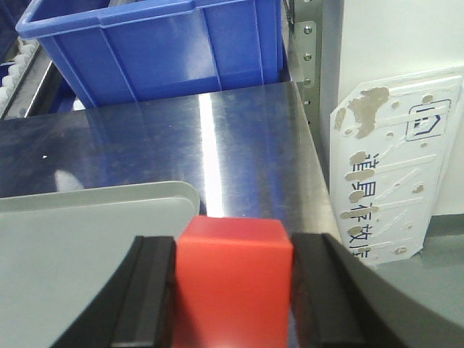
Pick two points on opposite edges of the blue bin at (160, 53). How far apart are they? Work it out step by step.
Real span ≈ 31.8 cm
Opposite edges: (49, 53), (281, 53)
Span in pixels = 281 - 49 = 232 px
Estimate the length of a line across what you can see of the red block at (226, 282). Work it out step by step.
Real span ≈ 3.2 cm
Opposite edges: (177, 281), (289, 285)
Span in pixels = √((289 - 177)² + (285 - 281)²) = 112 px
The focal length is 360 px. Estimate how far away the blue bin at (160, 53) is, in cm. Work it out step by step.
Distance from the camera = focal length × real span / span in pixels = 360 × 31.8 / 232 = 49.3 cm
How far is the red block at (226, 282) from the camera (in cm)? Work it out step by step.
Distance from the camera = focal length × real span / span in pixels = 360 × 3.2 / 112 = 10.3 cm
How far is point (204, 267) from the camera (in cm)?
10.2
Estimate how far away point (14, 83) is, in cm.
65.9
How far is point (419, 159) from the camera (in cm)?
92.2
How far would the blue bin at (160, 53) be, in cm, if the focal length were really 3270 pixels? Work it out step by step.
Distance from the camera = focal length × real span / span in pixels = 3270 × 31.8 / 232 = 448.2 cm
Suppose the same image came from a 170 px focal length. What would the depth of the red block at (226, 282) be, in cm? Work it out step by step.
Distance from the camera = focal length × real span / span in pixels = 170 × 3.2 / 112 = 4.9 cm
